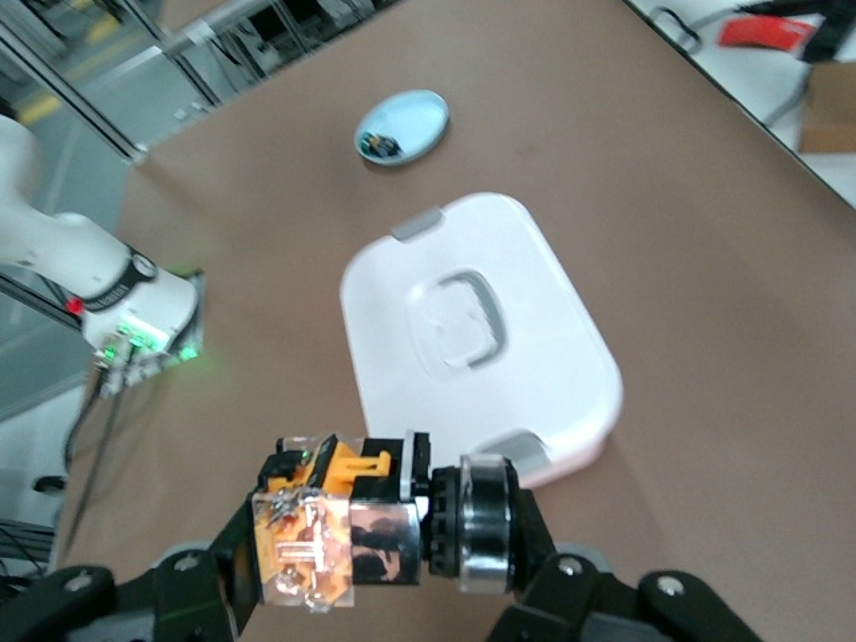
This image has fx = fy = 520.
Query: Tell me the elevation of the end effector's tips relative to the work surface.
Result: About 43.3 centimeters
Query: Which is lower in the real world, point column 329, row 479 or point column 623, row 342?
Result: Point column 623, row 342
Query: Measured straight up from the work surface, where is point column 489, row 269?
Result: About 15.6 centimeters
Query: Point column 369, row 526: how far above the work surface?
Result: About 47.0 centimeters
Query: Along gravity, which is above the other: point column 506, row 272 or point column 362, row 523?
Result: Point column 362, row 523
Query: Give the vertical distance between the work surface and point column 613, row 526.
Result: About 0.0 centimeters
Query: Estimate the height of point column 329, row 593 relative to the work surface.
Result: About 46.2 centimeters
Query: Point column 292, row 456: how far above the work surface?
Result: About 47.5 centimeters
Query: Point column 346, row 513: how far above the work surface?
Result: About 47.4 centimeters
